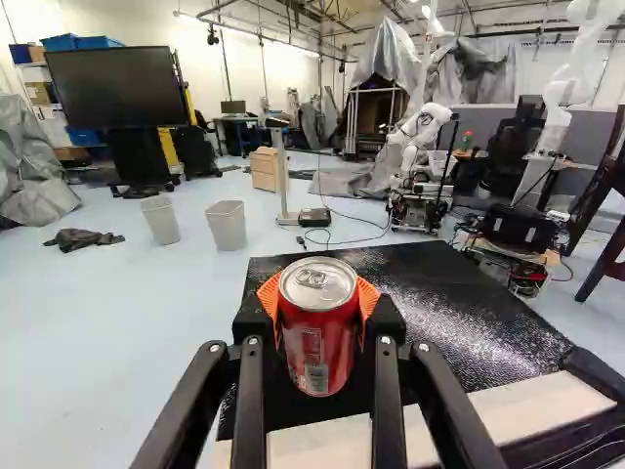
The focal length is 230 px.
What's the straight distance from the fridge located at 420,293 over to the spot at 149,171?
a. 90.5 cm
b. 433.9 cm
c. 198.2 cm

b.

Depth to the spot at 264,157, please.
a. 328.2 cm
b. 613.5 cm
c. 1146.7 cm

a.

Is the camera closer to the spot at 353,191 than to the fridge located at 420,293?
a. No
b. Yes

a.

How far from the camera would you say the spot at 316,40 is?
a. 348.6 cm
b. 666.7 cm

b.

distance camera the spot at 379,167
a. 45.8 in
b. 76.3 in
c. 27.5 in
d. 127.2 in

d.

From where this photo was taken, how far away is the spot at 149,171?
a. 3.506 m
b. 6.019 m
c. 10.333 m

a.

